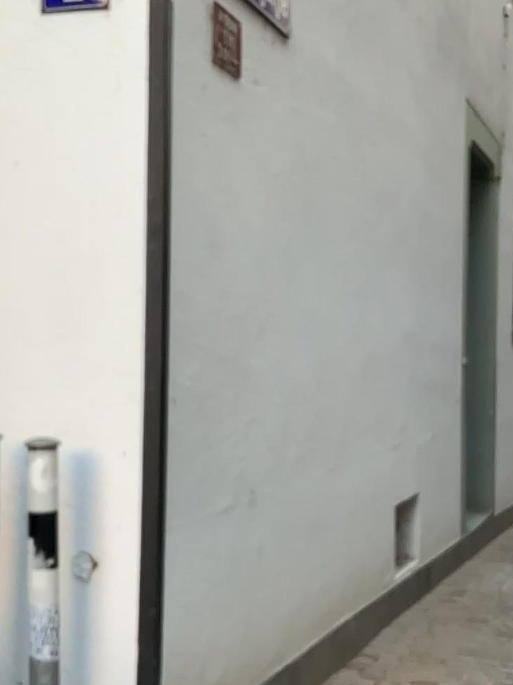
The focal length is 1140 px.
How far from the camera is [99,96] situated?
3098mm

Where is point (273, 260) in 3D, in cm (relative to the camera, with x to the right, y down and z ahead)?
(6, -28, 394)

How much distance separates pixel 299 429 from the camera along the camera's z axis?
13.9 ft

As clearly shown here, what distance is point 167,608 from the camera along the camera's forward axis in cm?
311

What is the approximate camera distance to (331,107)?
15.1 feet

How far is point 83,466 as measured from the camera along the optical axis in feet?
10.1

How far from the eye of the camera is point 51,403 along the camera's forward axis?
123 inches

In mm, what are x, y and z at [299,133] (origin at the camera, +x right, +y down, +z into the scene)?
(160, -765, 4200)

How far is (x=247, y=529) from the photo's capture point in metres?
3.70

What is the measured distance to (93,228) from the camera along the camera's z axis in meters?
3.09

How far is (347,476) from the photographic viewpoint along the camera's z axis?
4859 mm

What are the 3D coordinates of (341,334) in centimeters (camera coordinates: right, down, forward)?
(36, -3, 476)
